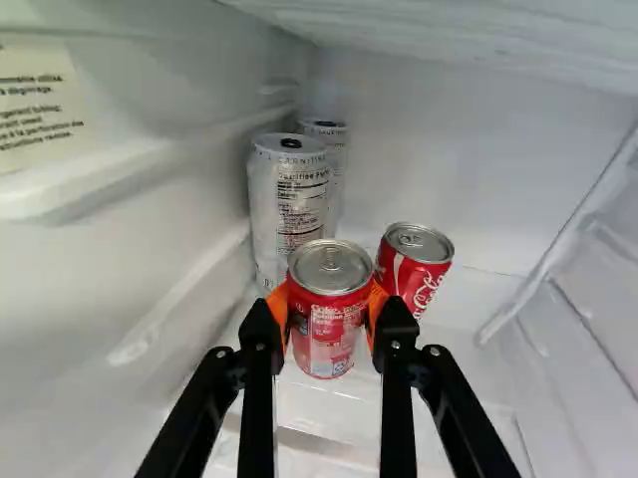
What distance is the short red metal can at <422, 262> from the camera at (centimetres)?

17 cm.

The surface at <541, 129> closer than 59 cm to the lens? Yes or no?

Yes.

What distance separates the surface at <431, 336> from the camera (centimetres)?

42 cm.

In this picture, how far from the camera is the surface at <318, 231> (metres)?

0.21 m.

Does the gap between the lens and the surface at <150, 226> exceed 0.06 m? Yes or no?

Yes.

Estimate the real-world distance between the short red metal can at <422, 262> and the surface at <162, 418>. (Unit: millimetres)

215 mm.

